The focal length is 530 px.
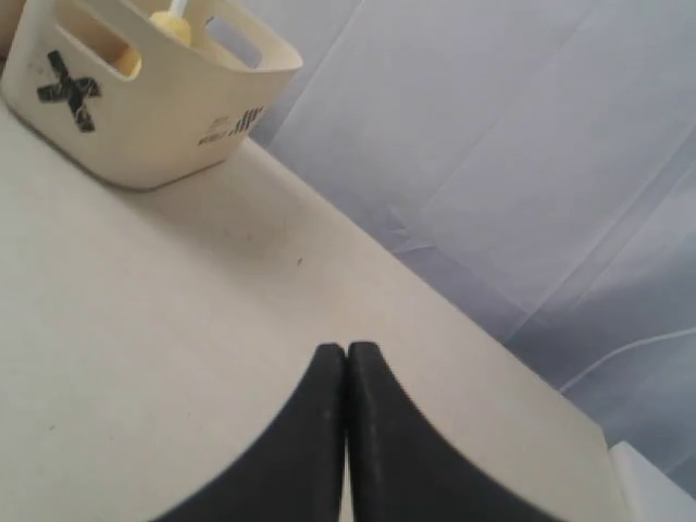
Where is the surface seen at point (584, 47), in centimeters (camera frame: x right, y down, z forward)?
(29.4, -23.6, 66.8)

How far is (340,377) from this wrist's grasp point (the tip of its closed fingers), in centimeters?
2.3

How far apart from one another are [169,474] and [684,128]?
680 millimetres

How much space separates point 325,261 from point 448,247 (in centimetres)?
28.7

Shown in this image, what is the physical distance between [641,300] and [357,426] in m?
0.76

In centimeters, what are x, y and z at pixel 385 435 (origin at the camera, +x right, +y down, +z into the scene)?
(0.6, 2.9, 7.9)

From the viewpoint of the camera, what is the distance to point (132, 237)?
15.97 inches

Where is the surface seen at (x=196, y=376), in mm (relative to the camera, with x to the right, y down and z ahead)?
(-95, 88, 341)

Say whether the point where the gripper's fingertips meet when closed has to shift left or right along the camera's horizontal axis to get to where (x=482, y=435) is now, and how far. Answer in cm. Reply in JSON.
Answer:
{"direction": "right", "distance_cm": 12.5}

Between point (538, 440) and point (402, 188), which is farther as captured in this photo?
point (402, 188)

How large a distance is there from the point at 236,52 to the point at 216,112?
235 millimetres

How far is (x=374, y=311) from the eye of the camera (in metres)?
0.55

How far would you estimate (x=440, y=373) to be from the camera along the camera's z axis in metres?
0.54

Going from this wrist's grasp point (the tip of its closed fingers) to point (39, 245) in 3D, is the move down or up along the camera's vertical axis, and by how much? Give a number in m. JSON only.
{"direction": "up", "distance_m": 0.027}

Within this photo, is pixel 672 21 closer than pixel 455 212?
Yes

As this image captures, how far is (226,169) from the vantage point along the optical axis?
586 mm

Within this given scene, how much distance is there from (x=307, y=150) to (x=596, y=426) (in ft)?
1.78

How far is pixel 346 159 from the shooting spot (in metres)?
0.80

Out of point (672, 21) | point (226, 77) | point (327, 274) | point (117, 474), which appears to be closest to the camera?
point (117, 474)

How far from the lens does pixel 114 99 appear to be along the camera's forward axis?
1.303 feet

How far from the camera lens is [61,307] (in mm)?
319

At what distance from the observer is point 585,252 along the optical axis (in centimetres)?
73.6

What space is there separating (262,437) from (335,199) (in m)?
0.75

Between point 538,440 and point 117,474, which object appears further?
point 538,440

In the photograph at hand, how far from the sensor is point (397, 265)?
2.207 ft

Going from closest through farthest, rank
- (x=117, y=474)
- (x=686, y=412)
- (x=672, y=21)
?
(x=117, y=474)
(x=672, y=21)
(x=686, y=412)

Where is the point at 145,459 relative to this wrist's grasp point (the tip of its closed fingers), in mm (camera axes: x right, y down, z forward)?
(-104, 83, 160)
